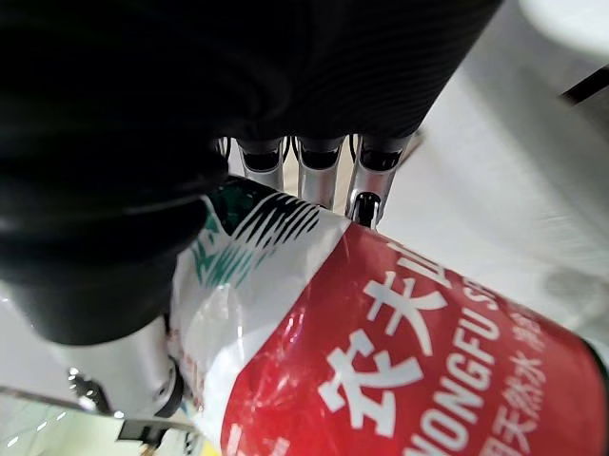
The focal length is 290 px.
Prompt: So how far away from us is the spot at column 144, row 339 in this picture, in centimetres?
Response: 6.7 cm

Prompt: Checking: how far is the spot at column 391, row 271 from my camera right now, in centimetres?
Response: 7.9 cm

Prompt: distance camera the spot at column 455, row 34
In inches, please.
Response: 2.1 in

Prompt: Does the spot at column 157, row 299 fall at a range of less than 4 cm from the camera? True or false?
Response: false

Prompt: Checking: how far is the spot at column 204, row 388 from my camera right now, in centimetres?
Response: 7.5 cm

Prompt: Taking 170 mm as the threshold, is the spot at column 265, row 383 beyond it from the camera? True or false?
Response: false

